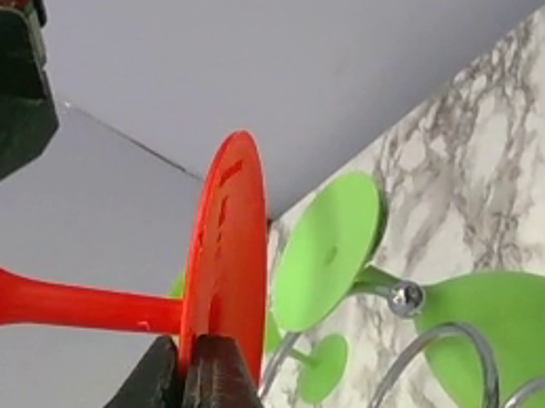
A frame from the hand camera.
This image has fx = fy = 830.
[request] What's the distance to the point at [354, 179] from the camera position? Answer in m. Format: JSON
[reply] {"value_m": 0.361}
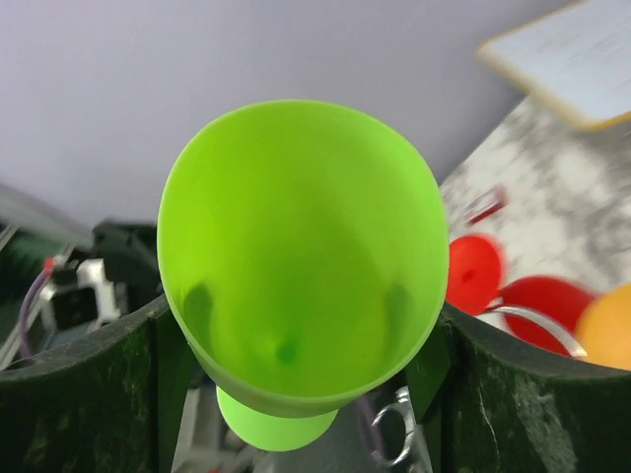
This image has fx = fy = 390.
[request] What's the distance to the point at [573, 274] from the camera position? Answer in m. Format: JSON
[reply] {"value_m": 0.483}
